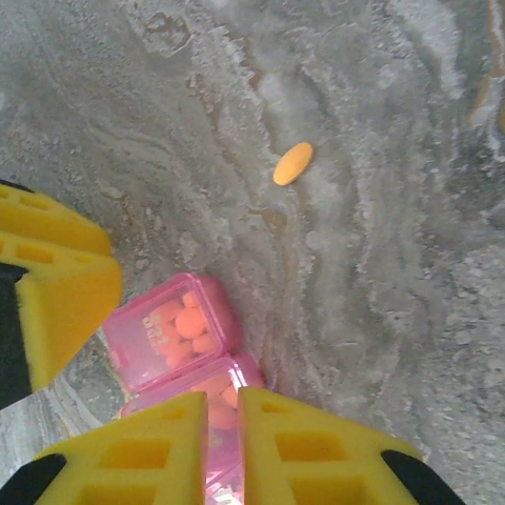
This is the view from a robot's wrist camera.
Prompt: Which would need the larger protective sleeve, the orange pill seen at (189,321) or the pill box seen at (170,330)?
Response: The pill box

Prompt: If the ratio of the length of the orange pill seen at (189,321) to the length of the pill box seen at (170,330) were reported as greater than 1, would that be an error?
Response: Yes

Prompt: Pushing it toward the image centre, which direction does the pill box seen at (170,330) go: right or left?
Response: Right

